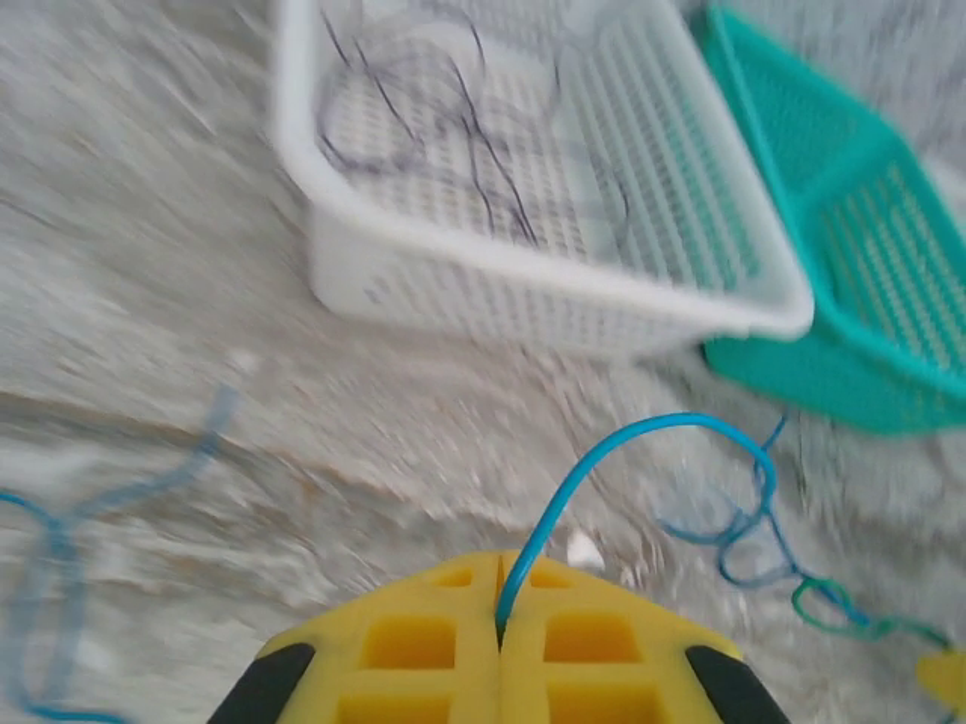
If the photo were flipped vertically, which side would the white basket at pixel (x=699, y=264) be on, left or right?
A) right
B) left
-> A
Pulling the white basket at pixel (x=699, y=264) to centre it in the picture: is the trailing edge its right or left side?
A) left
B) right
-> B
